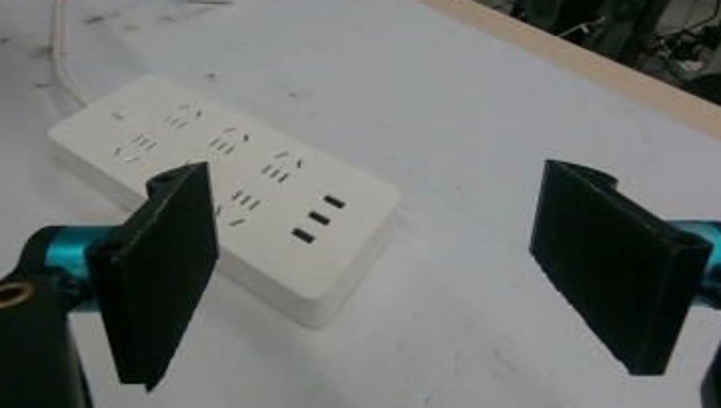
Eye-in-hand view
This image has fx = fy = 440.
If you stretched a string from pixel <293, 229> straight to pixel <571, 199>, how long would it be in inches? Just the number.
=> 5.9
Quick one: pixel <377, 237> nearer the lens than pixel <615, 35>? Return a boolean.
=> true
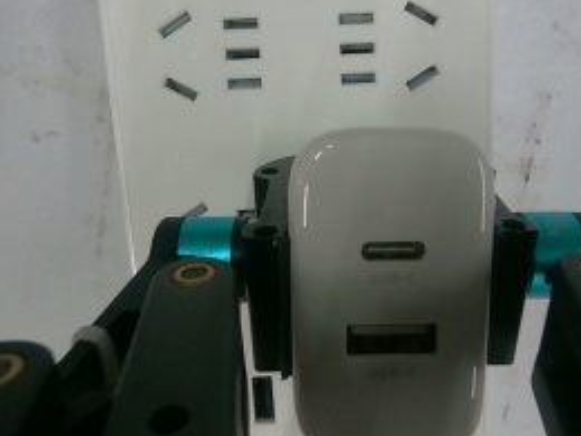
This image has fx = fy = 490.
If you stretched a string from the white power strip at <293, 90> straight to the white USB charger at <385, 291>, how long would it be in inches? Just the number.
=> 2.0
Quick one: pixel <347, 285> nearer the lens than the white power strip at <293, 90>? Return a boolean.
=> true
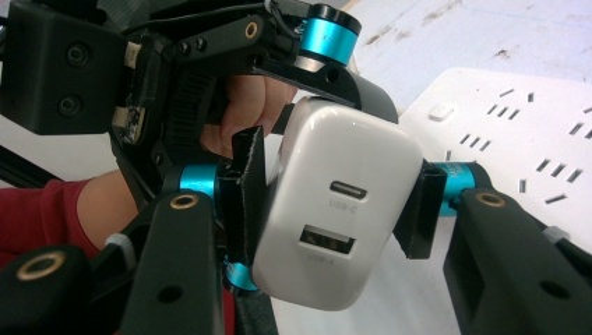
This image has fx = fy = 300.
If you stretched a string from pixel <268, 126> straight to the white USB charger at <349, 173>, how long would it be in inches? Just the number.
=> 4.4
Quick one: pixel <268, 126> nearer the lens than the white USB charger at <349, 173>? Return a boolean.
=> false
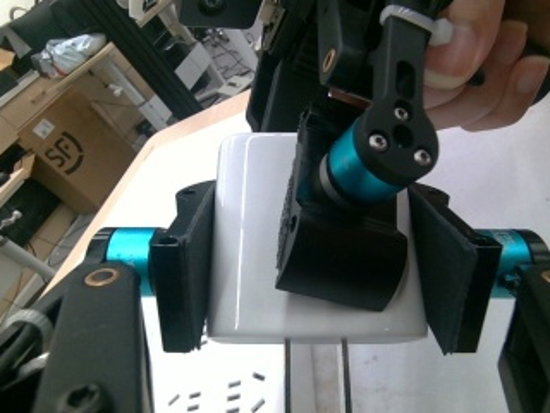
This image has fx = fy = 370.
If you stretched a string from the charger at <250, 240> straight to pixel <323, 308>, how long would it be in inches? Just the number.
=> 0.9
Quick one: pixel <545, 123> nearer the lens than the charger at <250, 240>? Return a boolean.
=> false
